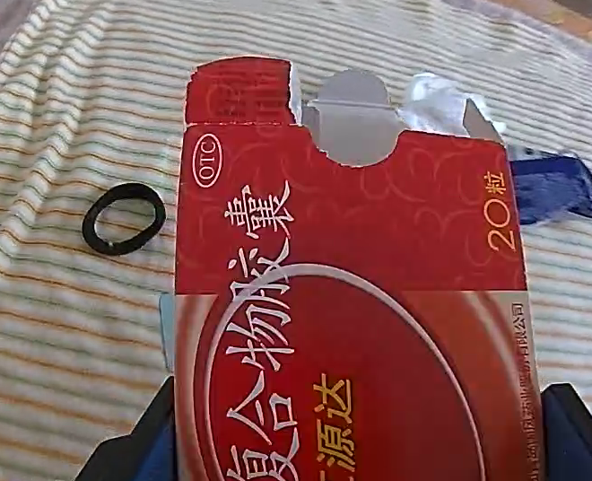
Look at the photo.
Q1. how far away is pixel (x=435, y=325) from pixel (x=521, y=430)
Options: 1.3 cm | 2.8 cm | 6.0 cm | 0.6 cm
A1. 2.8 cm

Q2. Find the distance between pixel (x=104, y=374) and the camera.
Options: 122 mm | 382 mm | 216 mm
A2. 216 mm

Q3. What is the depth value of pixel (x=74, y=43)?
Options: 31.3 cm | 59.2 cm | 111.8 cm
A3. 31.3 cm

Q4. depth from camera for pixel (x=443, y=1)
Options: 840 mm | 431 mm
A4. 431 mm

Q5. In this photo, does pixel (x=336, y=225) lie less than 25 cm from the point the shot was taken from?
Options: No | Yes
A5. Yes

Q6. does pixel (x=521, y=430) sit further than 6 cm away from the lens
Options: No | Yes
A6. Yes

